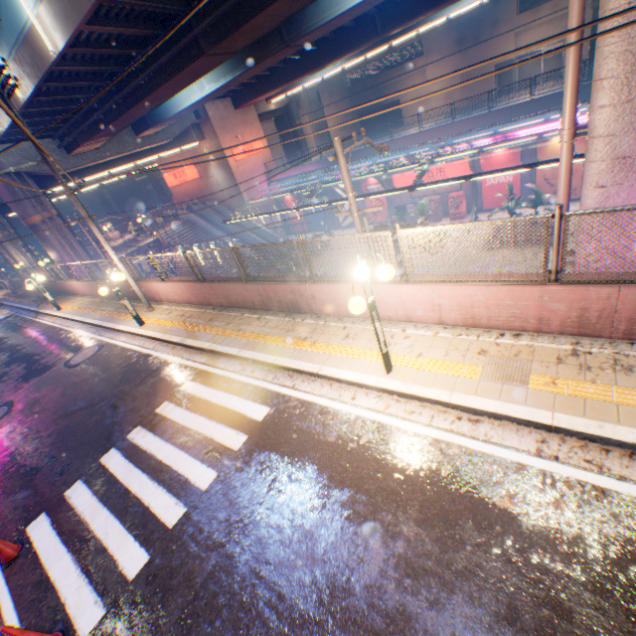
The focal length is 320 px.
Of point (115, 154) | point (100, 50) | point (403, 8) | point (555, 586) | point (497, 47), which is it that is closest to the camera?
point (555, 586)

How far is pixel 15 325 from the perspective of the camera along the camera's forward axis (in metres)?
20.6

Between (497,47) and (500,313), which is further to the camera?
(497,47)

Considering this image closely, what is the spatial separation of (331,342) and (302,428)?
7.59 ft

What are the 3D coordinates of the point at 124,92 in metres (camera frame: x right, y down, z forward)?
(-9.35, -10.89, 15.38)

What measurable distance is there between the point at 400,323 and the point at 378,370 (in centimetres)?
152

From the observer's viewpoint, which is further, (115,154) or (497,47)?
(497,47)

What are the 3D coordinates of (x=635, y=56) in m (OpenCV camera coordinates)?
(4.42, -3.65, 4.43)

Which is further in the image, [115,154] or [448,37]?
[448,37]

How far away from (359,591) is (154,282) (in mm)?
13148

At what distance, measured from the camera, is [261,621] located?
12.5ft

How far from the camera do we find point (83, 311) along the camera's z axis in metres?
17.2

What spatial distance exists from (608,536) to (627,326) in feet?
10.4

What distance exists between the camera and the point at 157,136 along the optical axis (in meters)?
26.9

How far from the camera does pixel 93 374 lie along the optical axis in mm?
10883

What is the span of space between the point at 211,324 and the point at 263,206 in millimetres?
28810

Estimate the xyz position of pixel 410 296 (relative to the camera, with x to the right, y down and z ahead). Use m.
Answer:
(1.99, -0.46, 6.82)

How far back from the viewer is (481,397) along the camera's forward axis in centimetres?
511

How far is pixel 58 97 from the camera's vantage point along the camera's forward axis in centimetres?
1556

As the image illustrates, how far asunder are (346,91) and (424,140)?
90.2ft

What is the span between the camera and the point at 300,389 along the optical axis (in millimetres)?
6945

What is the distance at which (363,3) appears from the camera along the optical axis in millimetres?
13445

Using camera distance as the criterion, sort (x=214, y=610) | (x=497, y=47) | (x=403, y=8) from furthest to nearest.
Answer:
(x=497, y=47)
(x=403, y=8)
(x=214, y=610)
